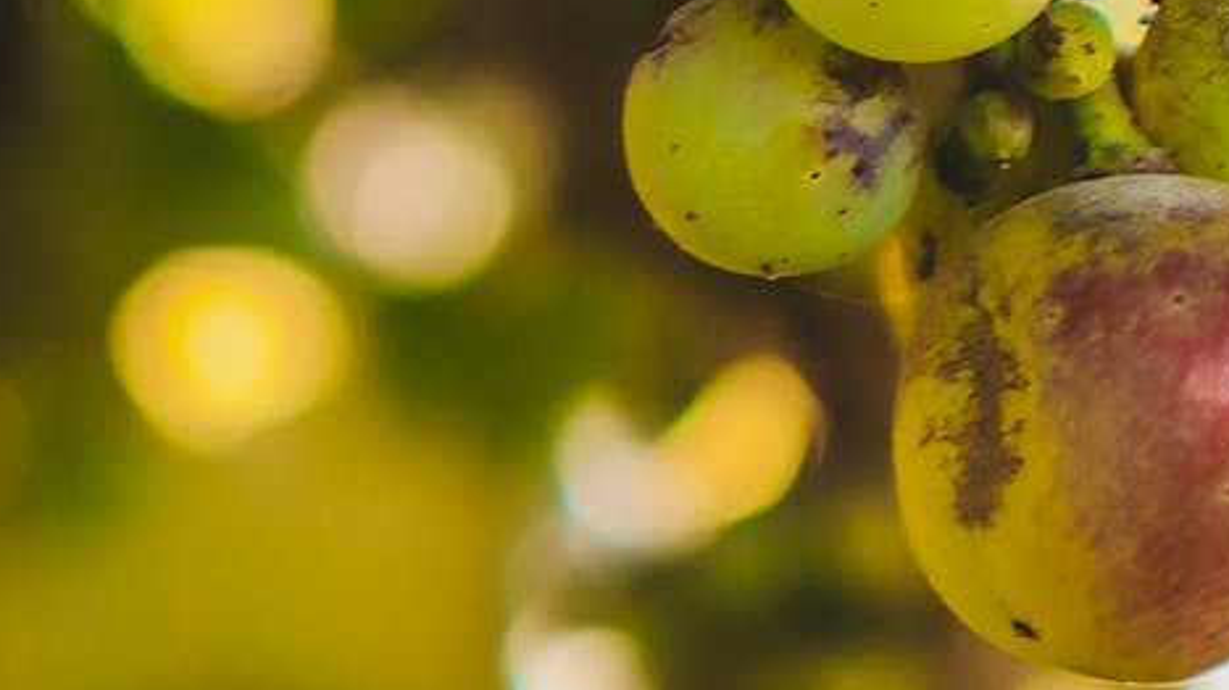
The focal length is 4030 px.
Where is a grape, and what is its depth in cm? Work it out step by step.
Pixel: (1132, 425)
Edges: (1048, 662), (1214, 188)
Span in pixels = sqrt((1214 - 1048)^2 + (662 - 188)^2) = 502 px
True span ≈ 2.2 cm
Distance = focal length * true span / span in pixels = 4030 * 2.2 / 502 = 17.7 cm
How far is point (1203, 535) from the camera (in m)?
0.175
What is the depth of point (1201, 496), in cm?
17.5
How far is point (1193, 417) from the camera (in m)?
0.174
